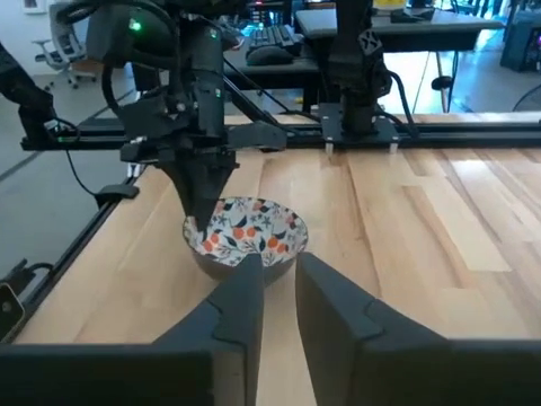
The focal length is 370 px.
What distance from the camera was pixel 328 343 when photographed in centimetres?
7.7

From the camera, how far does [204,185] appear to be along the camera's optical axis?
1.183 ft

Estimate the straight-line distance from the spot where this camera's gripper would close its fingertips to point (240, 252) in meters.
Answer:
0.270

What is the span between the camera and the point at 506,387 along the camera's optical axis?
1.47 inches

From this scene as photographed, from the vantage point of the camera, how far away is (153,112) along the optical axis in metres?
0.305

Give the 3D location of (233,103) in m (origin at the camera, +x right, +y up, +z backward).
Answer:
(-0.064, 0.172, -0.630)

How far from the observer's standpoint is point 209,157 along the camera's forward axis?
349mm

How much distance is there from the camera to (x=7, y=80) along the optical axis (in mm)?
592

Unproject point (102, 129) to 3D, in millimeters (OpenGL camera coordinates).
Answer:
(-334, 146, -704)

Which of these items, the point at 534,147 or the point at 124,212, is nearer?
the point at 124,212

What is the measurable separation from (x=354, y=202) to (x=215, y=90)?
243mm

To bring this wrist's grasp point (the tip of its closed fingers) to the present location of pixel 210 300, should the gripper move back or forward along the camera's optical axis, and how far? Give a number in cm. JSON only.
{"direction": "back", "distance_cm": 3.7}

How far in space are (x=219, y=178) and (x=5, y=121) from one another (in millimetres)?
3955

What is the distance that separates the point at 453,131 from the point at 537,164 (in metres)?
0.138

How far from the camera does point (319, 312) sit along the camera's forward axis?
0.082 metres

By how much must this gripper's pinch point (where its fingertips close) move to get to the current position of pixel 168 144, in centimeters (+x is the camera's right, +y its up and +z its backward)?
(-9.8, 7.3, -22.3)

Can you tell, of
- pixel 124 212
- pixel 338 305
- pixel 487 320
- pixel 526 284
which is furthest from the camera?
pixel 124 212

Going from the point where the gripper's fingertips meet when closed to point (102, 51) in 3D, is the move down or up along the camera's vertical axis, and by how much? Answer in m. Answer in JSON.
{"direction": "up", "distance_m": 0.139}

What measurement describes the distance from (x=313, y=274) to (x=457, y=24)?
105.7cm

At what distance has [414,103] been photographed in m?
1.340

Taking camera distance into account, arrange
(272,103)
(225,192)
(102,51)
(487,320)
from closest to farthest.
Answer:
(102,51) < (487,320) < (225,192) < (272,103)

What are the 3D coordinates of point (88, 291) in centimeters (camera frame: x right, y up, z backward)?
(-18.7, -9.1, -36.3)

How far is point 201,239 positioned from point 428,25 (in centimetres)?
88.1

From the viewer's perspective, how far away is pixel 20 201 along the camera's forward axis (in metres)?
2.076

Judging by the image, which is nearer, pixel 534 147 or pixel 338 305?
pixel 338 305

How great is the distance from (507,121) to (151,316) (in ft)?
2.347
